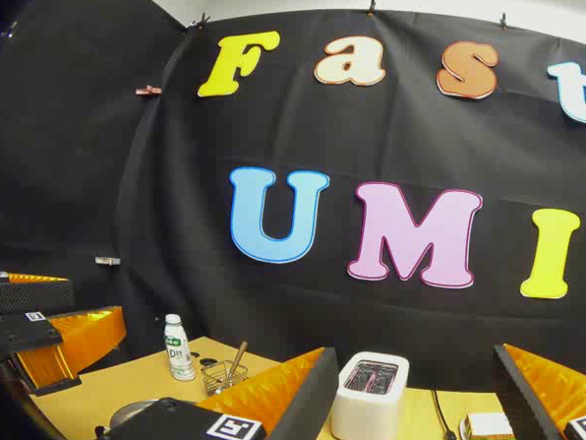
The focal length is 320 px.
<question>Determine whether the white toaster is located at a distance greater than 200 mm from the camera. Reply YES or NO.</question>
<answer>YES</answer>
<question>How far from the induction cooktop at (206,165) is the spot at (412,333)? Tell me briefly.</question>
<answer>No induction cooktop in view, so I can't say.</answer>
<question>which one closer to camera, the small bottle or the spot at (498,434)? Use a full sentence.</question>
<answer>From the camera's viewpoint, the closer of the small bottle and the spot at (498,434) is the spot at (498,434).</answer>
<question>depth check: the spot at (203,19) beyond the spot at (439,112)? Reply YES or NO.</question>
<answer>YES</answer>
